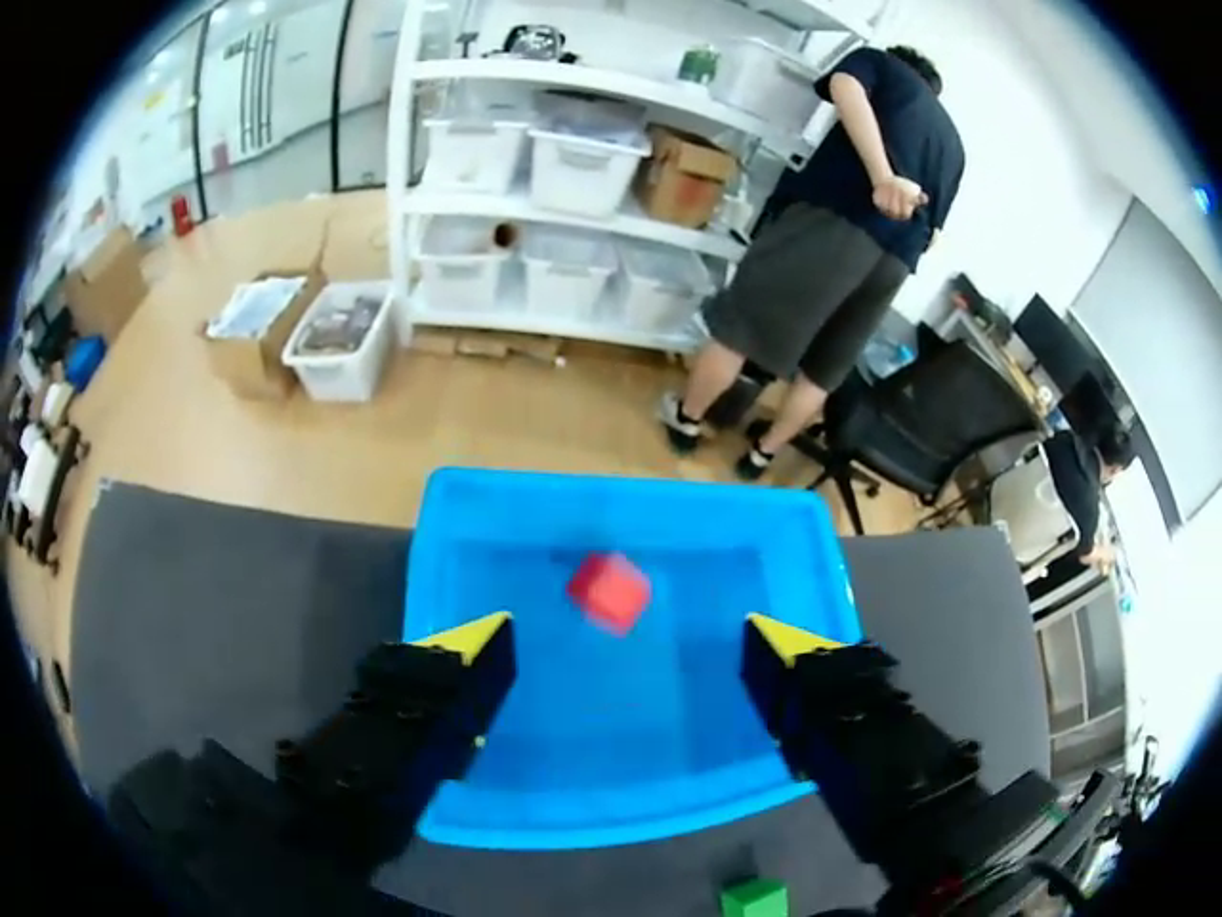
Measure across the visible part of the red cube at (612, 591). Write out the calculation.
Physical size ~ 4.2 cm
Opposite edges: (578, 569), (642, 611)
Size in the image = sqrt((642 - 578)**2 + (611 - 569)**2) = 77 px
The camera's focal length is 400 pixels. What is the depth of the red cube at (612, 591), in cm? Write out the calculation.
Depth = focal length * physical size / size in the image = 400 * 4.2 / 77 = 21.8 cm
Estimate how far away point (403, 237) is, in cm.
89.4
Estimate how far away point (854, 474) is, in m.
1.374
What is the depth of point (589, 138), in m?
0.712
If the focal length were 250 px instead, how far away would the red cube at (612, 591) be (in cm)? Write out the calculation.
Depth = focal length * physical size / size in the image = 250 * 4.2 / 77 = 13.6 cm
